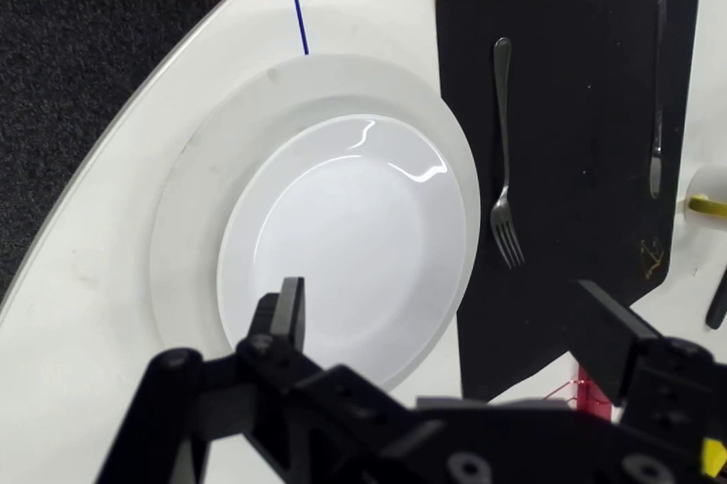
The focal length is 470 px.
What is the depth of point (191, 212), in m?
0.244
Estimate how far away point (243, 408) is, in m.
0.112
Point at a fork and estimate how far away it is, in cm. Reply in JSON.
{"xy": [503, 128], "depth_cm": 37.3}
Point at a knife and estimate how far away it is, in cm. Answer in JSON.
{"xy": [658, 121], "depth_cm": 50.4}
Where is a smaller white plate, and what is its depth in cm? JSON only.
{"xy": [352, 232], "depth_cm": 31.3}
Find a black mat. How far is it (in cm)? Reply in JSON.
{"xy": [570, 115], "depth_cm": 42.1}
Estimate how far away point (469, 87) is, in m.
0.350
